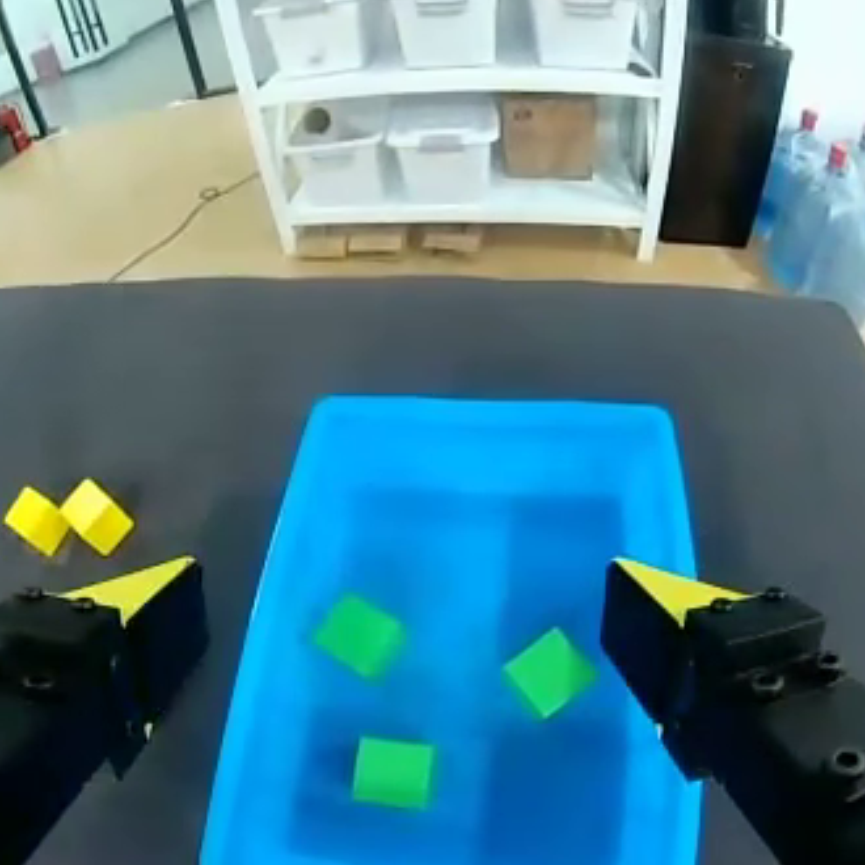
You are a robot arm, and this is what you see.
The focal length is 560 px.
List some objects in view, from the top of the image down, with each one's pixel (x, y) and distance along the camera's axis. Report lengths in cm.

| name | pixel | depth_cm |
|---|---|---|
| white storage bin | [444, 145] | 137.8 |
| large plastic water bottle | [798, 153] | 120.0 |
| white storage bin | [339, 163] | 145.8 |
| large plastic water bottle | [798, 231] | 123.5 |
| yellow cube | [90, 512] | 28.0 |
| yellow cube | [32, 515] | 28.2 |
| green cube | [365, 638] | 22.2 |
| green cube | [551, 672] | 20.2 |
| green cube | [391, 774] | 17.9 |

